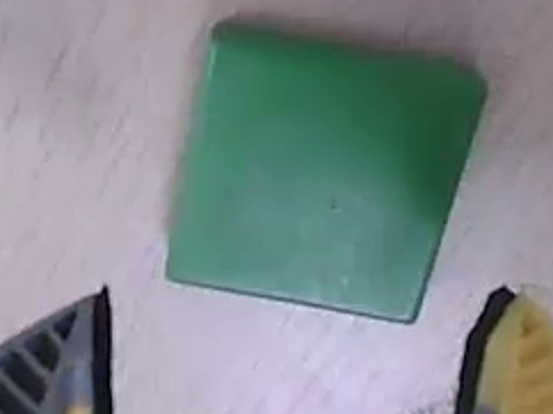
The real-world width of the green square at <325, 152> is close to 4 cm.
